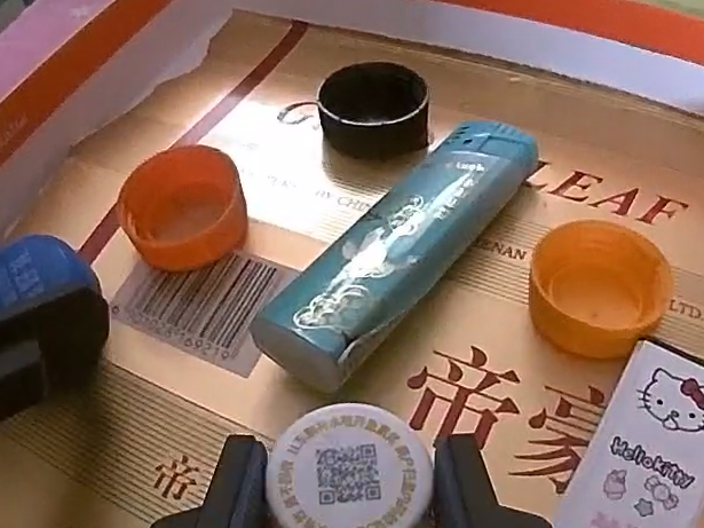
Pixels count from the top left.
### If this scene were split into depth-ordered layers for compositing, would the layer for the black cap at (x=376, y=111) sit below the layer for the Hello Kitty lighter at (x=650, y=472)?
Yes.

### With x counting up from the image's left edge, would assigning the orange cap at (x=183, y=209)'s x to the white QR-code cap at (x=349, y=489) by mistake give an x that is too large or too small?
Too small.

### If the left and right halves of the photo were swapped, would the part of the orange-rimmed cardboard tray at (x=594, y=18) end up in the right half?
No.

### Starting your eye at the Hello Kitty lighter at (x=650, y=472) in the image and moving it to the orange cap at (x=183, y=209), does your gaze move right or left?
Left.

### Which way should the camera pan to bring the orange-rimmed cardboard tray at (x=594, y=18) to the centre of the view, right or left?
Right.

